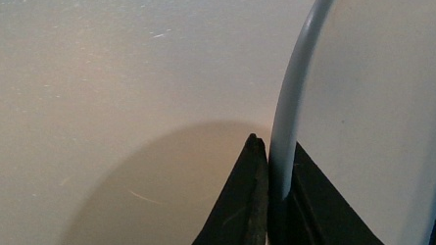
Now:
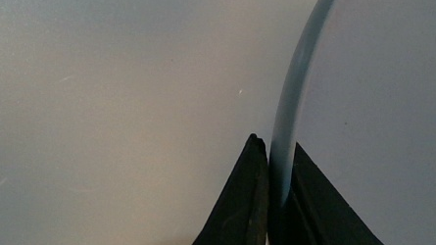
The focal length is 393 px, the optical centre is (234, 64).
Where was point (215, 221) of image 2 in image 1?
on the gripper
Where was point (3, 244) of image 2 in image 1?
out of view
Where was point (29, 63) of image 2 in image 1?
hidden
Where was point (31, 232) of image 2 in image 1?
out of view
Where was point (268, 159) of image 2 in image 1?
on the gripper
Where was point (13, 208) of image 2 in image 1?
out of view
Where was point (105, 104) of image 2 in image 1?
hidden
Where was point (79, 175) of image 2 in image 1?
out of view
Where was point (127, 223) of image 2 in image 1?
out of view
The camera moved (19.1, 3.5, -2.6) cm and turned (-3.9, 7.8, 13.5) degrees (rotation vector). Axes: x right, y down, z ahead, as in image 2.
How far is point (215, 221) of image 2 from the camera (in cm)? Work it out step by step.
In image 1: it moves with the camera, so can't triangulate
Estimated depth ~ 7.0 cm
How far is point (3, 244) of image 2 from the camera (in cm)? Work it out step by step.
In image 1: out of view, so can't triangulate
Estimated depth ~ 31.2 cm
